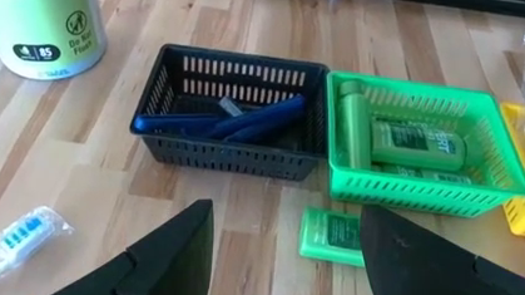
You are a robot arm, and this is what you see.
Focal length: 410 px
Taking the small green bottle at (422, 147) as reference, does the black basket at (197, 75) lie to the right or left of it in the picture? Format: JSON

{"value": "left"}

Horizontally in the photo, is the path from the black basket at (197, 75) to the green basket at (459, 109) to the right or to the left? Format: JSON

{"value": "right"}

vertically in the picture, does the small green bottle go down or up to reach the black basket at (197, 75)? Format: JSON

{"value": "up"}

